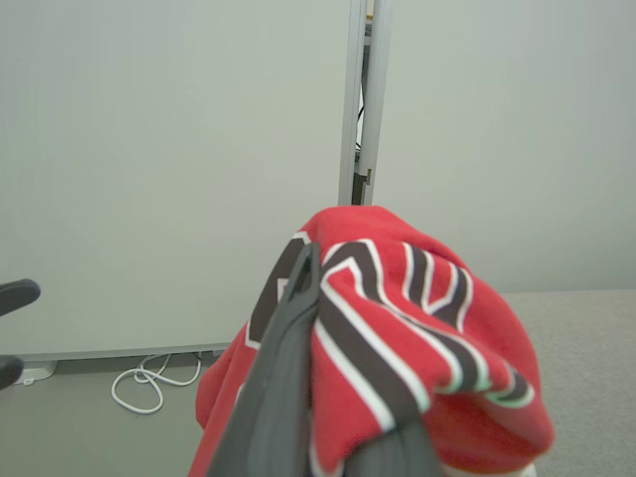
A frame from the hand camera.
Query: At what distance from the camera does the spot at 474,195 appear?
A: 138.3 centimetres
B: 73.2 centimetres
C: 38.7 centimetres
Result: B
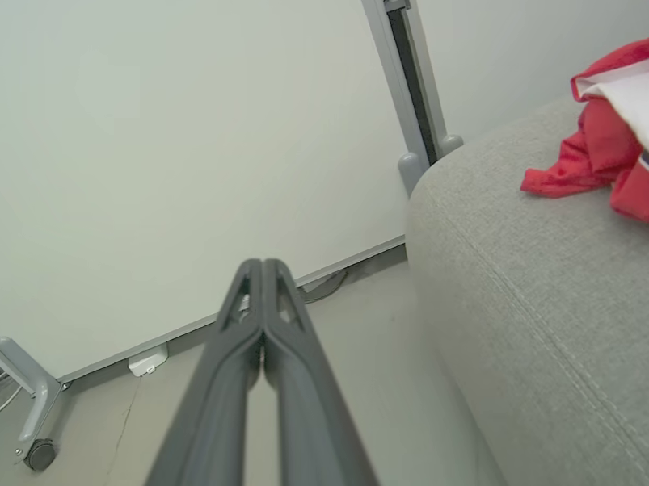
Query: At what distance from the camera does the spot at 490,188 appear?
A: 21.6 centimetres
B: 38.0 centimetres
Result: B
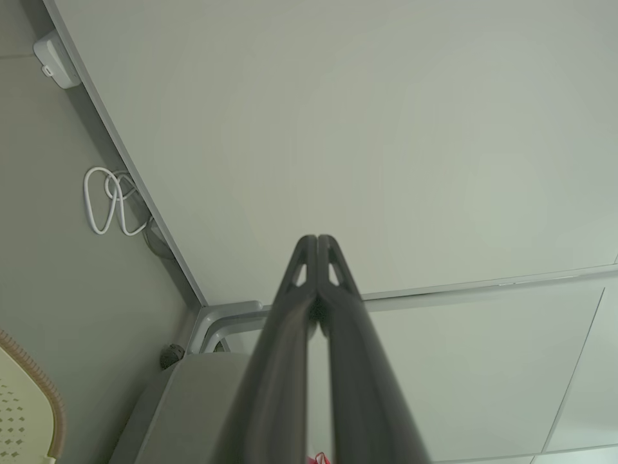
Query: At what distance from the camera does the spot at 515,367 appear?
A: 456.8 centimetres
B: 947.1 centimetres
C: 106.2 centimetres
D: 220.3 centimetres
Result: C
